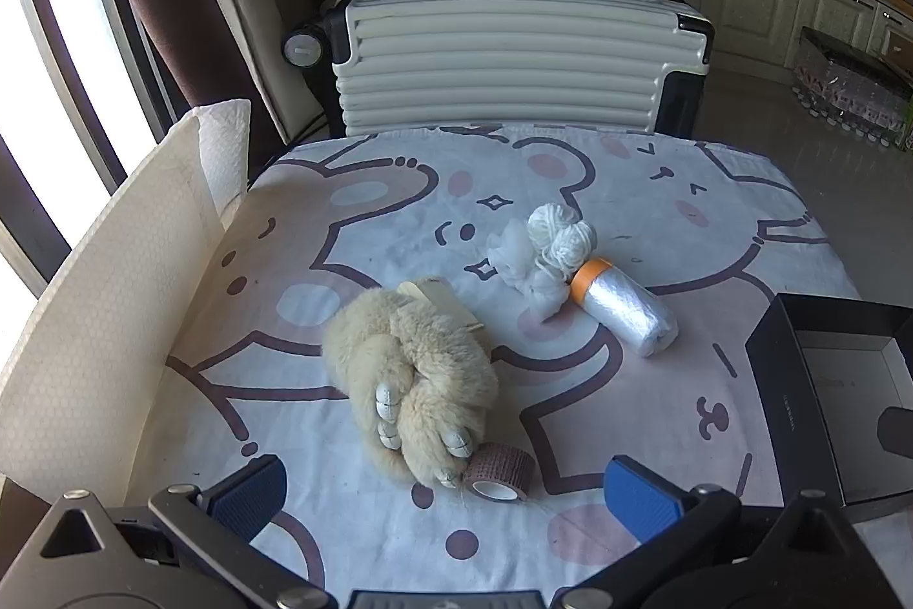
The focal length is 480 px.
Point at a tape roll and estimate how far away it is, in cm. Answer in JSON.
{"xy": [498, 474], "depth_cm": 28.1}
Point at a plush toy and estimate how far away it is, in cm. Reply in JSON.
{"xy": [412, 367], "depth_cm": 28.9}
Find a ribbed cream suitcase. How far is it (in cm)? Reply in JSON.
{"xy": [433, 49], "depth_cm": 49.5}
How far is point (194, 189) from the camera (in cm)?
42.8
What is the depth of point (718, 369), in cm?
35.3
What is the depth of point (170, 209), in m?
0.394
